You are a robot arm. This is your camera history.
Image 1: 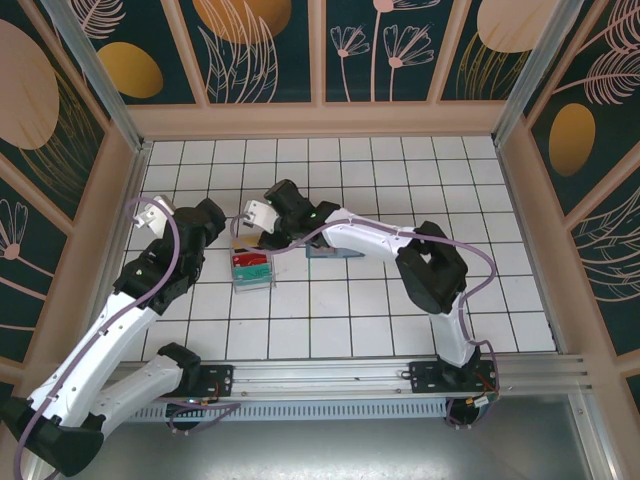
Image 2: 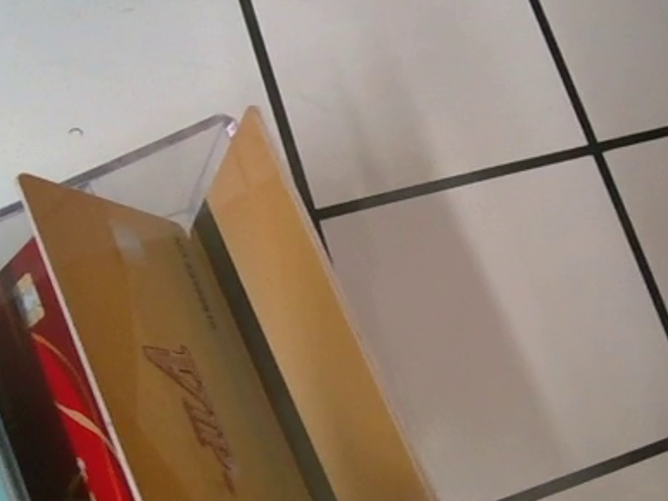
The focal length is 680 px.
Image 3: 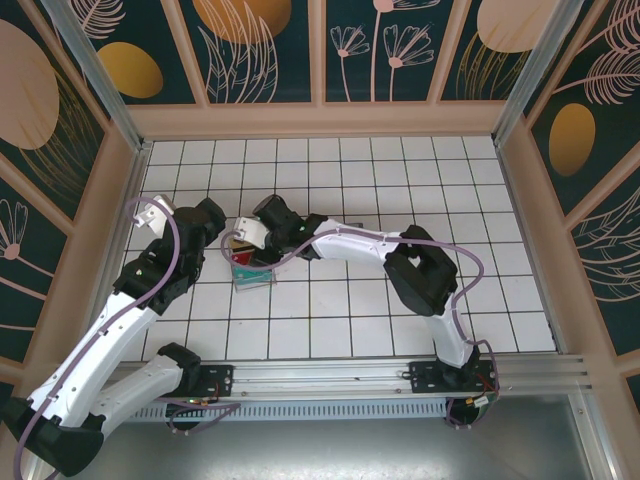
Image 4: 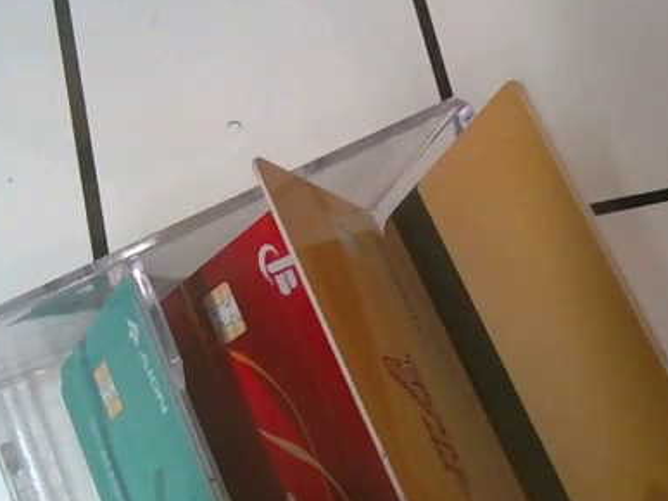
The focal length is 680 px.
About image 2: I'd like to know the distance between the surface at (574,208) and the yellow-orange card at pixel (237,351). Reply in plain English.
About 12.5 cm, straight-line.
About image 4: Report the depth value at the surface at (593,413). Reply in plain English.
Somewhere near 10.2 cm.
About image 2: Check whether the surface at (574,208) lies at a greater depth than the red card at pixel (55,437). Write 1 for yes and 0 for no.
1
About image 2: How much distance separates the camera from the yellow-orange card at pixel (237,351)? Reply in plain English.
Depth: 15.4 cm.
